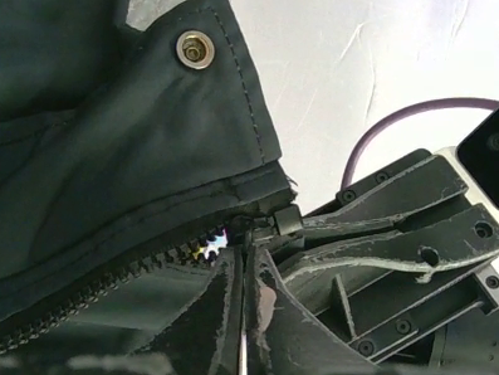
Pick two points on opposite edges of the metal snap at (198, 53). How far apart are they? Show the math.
Real size ≈ 1.1 cm
Edge pixels: (181, 36), (209, 64)
Size in pixels = √((209 - 181)² + (64 - 36)²) = 40 px
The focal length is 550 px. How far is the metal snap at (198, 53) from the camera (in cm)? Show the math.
Distance from the camera = focal length · real size / size in pixels = 550 · 1.1 / 40 = 15.1 cm
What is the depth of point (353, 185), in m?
0.229
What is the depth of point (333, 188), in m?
0.640
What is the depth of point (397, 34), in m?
0.593
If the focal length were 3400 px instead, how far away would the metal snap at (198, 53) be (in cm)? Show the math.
Distance from the camera = focal length · real size / size in pixels = 3400 · 1.1 / 40 = 93.5 cm
